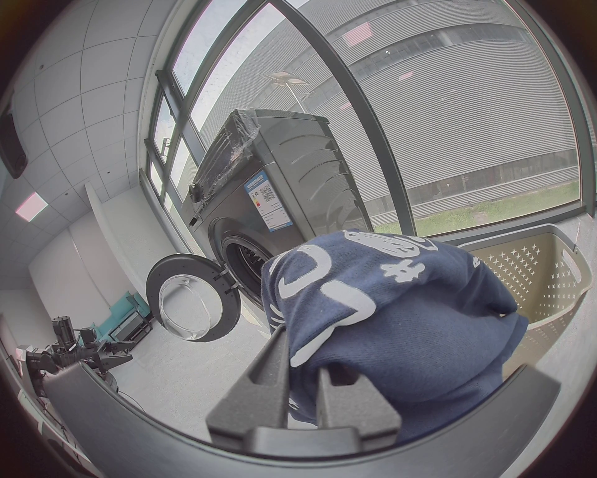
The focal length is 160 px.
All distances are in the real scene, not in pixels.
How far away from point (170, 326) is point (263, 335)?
1.755ft

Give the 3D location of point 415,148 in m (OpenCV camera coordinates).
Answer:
(0.574, -0.442, 0.629)

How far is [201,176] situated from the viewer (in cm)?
36.7

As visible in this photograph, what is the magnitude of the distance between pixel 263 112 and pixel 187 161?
2.134 metres

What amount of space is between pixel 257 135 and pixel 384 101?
75.0 cm

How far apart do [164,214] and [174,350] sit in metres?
3.242

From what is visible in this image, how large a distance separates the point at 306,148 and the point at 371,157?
1.850 feet

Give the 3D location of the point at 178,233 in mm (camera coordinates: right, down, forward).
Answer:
(-2877, -100, 3286)

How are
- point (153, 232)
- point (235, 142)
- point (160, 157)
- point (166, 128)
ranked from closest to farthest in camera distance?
1. point (235, 142)
2. point (166, 128)
3. point (160, 157)
4. point (153, 232)

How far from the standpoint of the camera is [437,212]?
743mm

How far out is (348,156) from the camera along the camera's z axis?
2.653 feet

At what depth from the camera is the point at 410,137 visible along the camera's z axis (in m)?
0.611

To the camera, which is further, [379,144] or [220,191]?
[379,144]

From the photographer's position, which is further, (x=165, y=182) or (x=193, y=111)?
(x=165, y=182)

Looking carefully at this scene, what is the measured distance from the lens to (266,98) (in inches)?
33.63

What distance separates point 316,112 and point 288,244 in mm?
841

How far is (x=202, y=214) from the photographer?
0.480 meters

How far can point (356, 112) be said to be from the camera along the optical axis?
1.983ft

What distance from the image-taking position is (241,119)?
231mm

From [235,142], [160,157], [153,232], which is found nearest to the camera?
[235,142]

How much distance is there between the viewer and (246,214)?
0.345 metres

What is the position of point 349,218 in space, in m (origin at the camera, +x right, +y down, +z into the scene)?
(0.141, -0.056, 0.449)

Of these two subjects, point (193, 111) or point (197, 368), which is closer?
point (197, 368)
